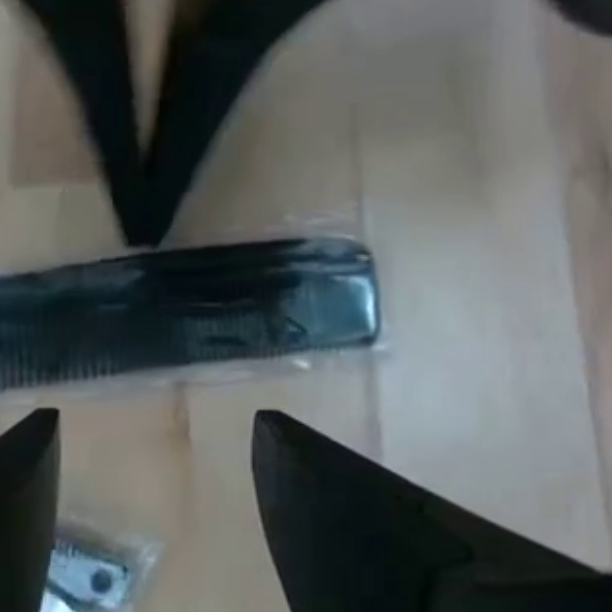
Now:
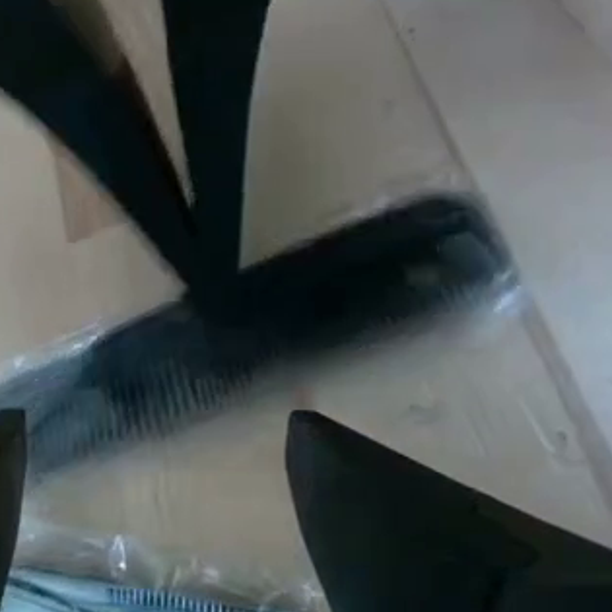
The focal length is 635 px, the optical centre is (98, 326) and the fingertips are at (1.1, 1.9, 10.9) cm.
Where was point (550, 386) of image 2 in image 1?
[364, 435]
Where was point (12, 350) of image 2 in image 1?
out of view
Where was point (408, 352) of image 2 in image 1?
[274, 372]
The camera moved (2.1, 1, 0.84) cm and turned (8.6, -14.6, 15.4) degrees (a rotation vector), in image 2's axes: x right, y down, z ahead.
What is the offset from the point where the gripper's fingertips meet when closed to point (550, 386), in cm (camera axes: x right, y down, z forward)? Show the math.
Match in image 1: (364, 435)
Lens distortion: small
With the camera's turn undone = (364, 435) rotated by (-8.6, 14.6, -15.4) degrees = (633, 447)
Disparity in x = 633 - 550 = 83 px
Pixels from centre = 633 - 98 = 535 px
Depth = (focal length · move right - pixels from centre · move ahead) / disparity = (635 · 2.1 - 535 · 0.84) / 83 = (1333.5 - 449.4) / 83 = 884.1 / 83 = 10.7 cm
Right of the camera = (x - centre x) · depth / focal length = (550 - 98) · 10.7 / 635 = 7.6 cm
Down from the camera = (y - centre y) · depth / focal length = (386 - 326) · 10.7 / 635 = 1.0 cm
Offset = (right, down, depth) - fingertips = (7.6, 1.0, 10.7) - (1.1, 1.9, 10.9) = (6.5, -0.9, -0.2) cm
Would closing now pinch that exact spot? no
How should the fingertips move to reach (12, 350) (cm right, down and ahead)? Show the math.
Match in image 1: out of view, so can't triangulate
Depth by eye ≈ 16.5 cm
Right of the camera = (x - centre x) · depth / focal length = (12 - 98) · 16.5 / 635 = -2.2 cm
Down from the camera = (y - centre y) · depth / focal length = (350 - 326) · 16.5 / 635 = 0.6 cm
Offset = (right, down, depth) - fingertips = (-2.2, 0.6, 16.5) - (1.1, 1.9, 10.9) = (-3.3, -1.3, 5.6) cm
Would closing now pinch that exact spot? no
